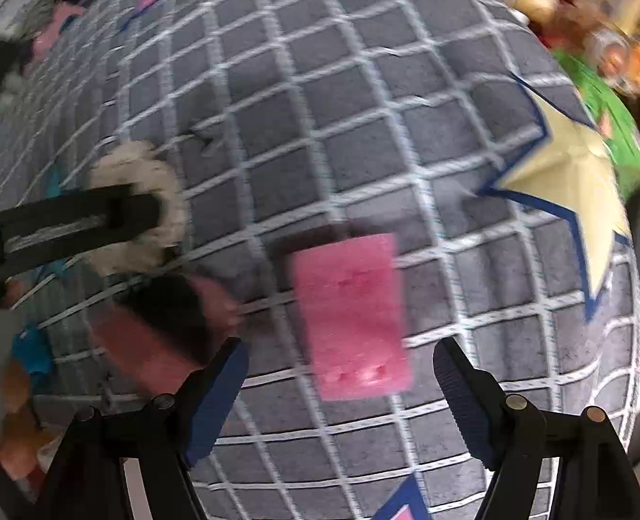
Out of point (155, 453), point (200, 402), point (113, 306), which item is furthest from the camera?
point (113, 306)

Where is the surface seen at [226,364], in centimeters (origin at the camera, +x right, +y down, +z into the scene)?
(-3.2, 3.5, 9.4)

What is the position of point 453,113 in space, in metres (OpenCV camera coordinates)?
(0.062, -0.070, 0.119)

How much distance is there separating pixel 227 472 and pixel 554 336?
207 mm

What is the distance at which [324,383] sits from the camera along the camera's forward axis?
13.3 centimetres

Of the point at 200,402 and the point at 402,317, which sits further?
the point at 402,317

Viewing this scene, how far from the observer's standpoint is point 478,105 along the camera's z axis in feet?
0.385

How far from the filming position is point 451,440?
12.1 centimetres

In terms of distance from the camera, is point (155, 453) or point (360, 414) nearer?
point (155, 453)

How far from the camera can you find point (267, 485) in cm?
14.4

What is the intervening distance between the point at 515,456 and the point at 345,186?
119 millimetres

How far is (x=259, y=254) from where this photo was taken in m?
0.141

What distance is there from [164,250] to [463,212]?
0.512ft

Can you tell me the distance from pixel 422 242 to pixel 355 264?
0.031 meters

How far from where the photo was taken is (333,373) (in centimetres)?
13.2

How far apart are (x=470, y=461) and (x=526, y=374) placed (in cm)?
5.7

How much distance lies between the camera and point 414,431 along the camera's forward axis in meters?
0.125

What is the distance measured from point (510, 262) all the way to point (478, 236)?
0.021m

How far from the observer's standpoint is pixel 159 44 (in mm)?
161

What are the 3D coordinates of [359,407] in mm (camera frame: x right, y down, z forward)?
(19, 72, 132)

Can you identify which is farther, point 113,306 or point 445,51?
point 113,306

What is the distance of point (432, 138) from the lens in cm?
12.1

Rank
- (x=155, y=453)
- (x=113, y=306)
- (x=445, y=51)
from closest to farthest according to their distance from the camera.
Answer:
(x=155, y=453), (x=445, y=51), (x=113, y=306)
